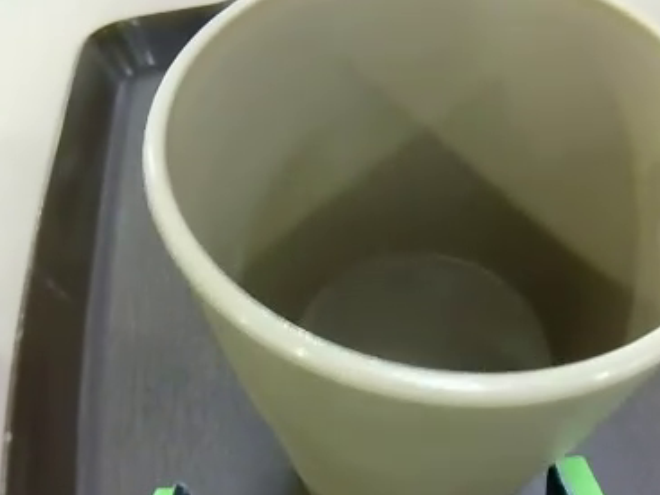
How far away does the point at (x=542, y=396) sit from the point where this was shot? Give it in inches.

2.4 in

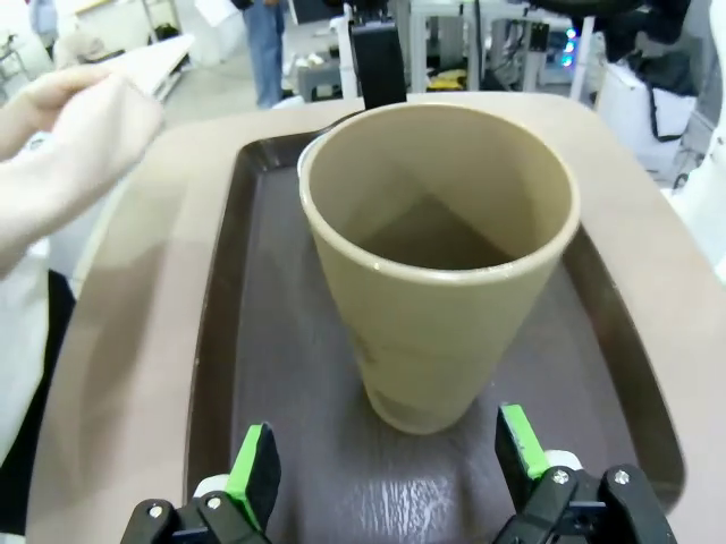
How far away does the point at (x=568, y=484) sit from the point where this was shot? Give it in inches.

3.3 in

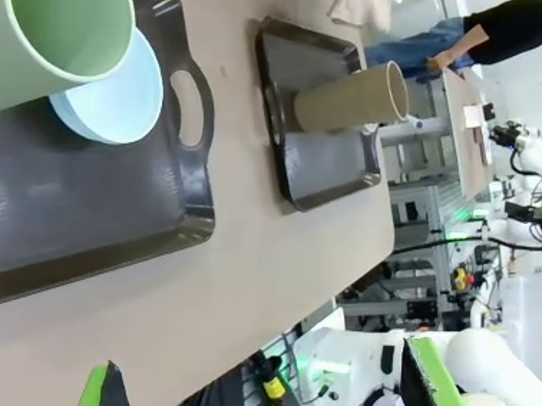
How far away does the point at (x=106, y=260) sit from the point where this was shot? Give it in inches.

16.8 in

